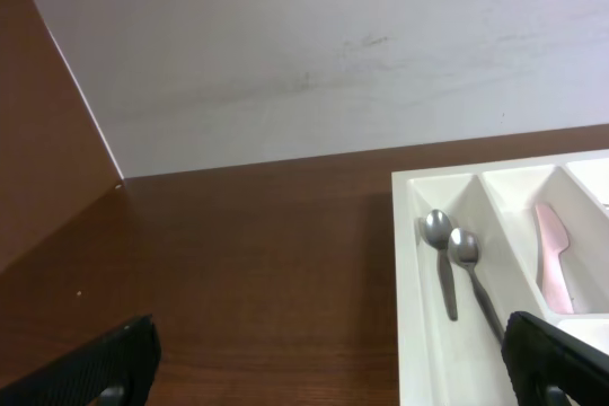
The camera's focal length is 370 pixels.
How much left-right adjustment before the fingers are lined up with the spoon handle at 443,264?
Measured sideways from the fingers, the position of the spoon handle at 443,264 is 10.6 centimetres to the right.
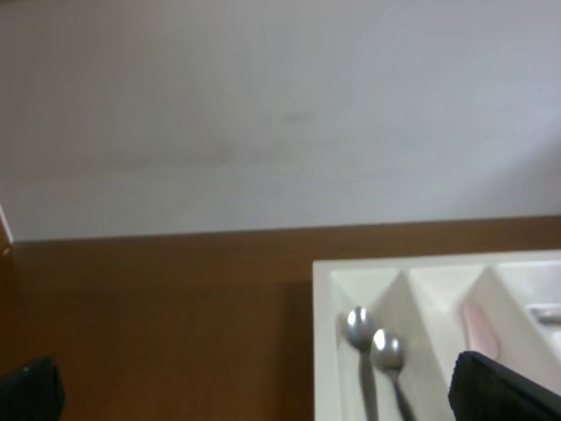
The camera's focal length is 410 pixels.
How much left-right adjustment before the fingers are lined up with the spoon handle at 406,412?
Measured sideways from the fingers, the position of the spoon handle at 406,412 is 11.5 centimetres to the right.
